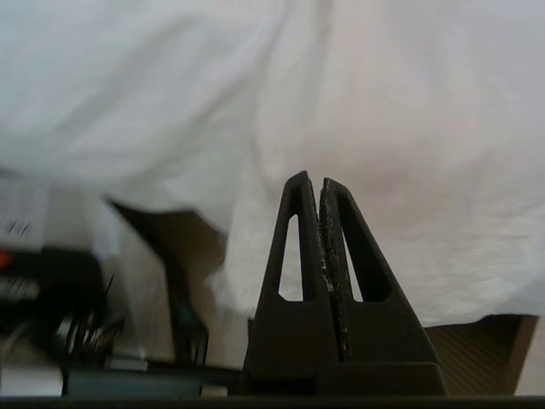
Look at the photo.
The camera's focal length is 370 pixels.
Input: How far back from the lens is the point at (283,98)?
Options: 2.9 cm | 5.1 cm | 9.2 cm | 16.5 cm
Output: 16.5 cm
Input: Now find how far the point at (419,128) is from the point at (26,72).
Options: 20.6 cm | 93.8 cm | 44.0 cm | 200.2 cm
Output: 20.6 cm
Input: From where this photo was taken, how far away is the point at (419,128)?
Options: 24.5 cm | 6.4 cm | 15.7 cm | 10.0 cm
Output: 15.7 cm
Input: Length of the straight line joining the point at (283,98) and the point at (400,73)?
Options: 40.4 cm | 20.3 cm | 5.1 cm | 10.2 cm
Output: 5.1 cm
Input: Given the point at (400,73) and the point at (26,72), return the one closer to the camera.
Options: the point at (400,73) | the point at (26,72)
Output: the point at (400,73)
